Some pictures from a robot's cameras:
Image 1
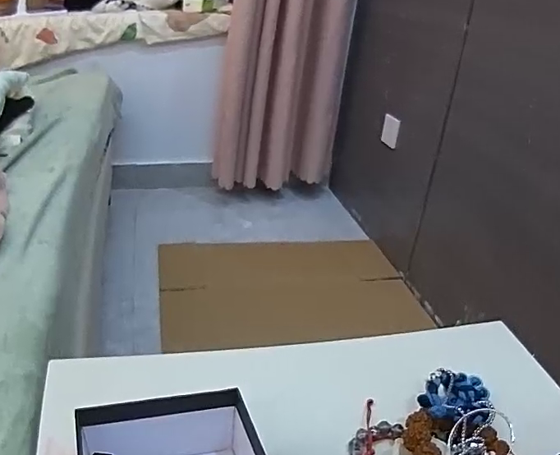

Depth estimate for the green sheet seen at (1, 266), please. Somewhere near 20.1 inches.
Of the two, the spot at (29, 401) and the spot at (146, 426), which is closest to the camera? The spot at (146, 426), it seems.
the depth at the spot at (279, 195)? The depth is 73.2 inches.
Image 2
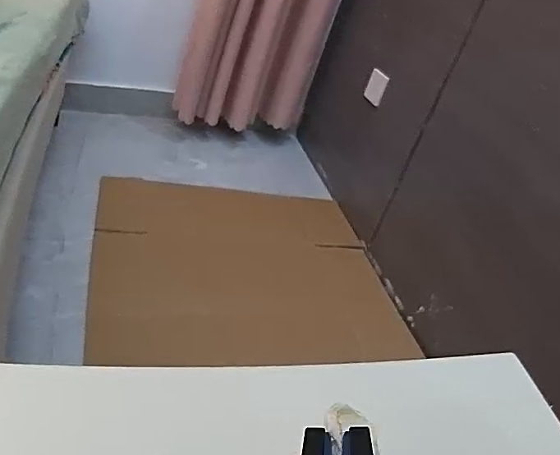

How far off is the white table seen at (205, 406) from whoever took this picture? 10.5 inches, roughly.
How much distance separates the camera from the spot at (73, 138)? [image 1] About 36.7 inches from the camera.
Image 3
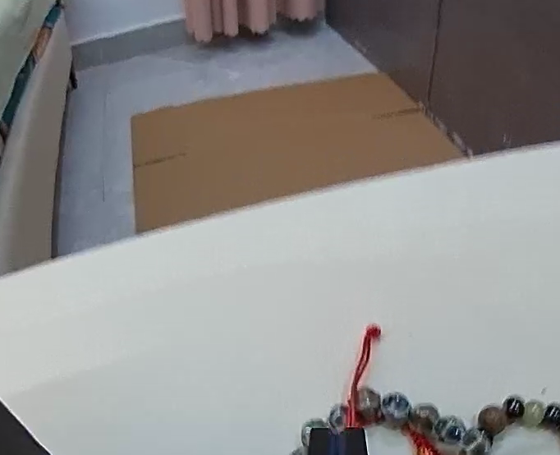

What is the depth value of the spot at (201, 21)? 55.0 inches.
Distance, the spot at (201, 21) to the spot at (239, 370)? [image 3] Roughly 55.7 inches in a straight line.
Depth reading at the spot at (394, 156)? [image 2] Around 47.6 inches.
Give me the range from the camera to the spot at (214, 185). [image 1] Its depth is about 73.8 inches.
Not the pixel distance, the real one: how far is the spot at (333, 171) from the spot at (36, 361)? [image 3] Estimated: 33.4 inches.
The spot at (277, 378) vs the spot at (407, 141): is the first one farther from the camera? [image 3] no
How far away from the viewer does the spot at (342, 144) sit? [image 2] Somewhere near 57.8 inches.
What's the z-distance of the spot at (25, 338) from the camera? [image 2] It's roughly 30.9 inches from the lens.
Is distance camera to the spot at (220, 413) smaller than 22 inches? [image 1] yes
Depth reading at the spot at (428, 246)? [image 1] 49.7 inches from the camera.
